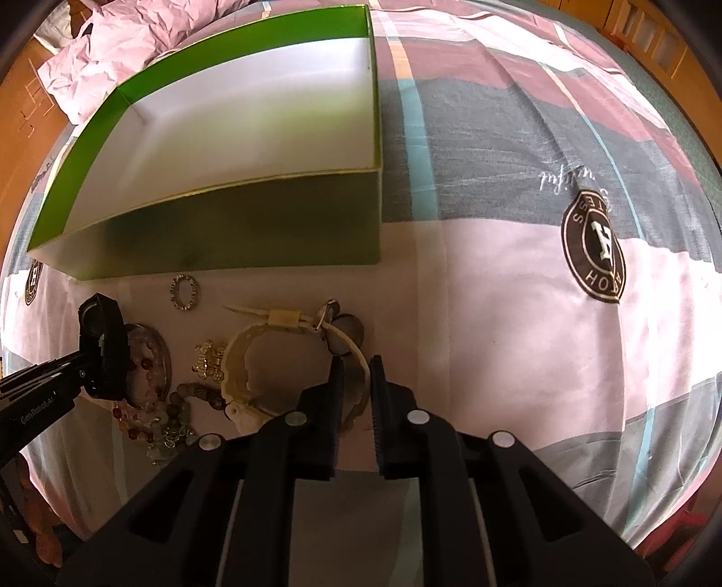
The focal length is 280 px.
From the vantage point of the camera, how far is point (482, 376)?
123 mm

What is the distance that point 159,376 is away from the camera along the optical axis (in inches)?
5.25

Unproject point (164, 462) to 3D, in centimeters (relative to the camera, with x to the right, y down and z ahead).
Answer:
(-11.9, 10.4, 11.8)

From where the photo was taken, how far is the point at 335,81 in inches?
7.41

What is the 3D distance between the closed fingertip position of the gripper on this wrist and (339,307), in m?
0.03

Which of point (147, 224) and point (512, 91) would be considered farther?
point (512, 91)

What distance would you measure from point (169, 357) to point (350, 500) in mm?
130

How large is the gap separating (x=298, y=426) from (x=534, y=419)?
0.395 feet

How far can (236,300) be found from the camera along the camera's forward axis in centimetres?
14.2

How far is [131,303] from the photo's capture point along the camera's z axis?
0.15 meters

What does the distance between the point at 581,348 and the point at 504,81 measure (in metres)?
0.25

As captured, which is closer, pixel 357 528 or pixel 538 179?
pixel 357 528

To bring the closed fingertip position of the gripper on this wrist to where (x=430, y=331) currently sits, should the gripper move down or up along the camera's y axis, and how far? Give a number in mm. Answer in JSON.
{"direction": "up", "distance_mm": 19}

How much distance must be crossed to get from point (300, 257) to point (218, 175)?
0.339 ft

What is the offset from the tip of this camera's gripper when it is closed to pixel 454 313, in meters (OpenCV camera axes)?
(0.048, -0.027, 0.003)

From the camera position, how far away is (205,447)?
6.1 centimetres

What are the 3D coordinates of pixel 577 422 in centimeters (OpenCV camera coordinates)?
(12.6, 7.2, 10.8)

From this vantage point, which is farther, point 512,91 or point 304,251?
point 512,91

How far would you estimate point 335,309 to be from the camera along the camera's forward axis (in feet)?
0.44

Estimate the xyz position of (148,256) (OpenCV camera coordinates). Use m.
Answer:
(-0.118, -0.022, 0.125)

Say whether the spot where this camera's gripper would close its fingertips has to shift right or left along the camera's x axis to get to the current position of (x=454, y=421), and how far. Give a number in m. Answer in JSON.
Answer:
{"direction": "right", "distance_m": 0.047}

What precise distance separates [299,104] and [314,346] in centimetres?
18.7

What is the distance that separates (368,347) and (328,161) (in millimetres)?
116

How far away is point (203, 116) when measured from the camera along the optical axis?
0.636 ft

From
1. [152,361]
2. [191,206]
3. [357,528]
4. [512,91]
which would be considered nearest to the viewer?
[191,206]

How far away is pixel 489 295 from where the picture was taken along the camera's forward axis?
0.13 m

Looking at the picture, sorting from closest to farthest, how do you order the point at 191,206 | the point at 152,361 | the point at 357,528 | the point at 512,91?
the point at 191,206 → the point at 357,528 → the point at 152,361 → the point at 512,91
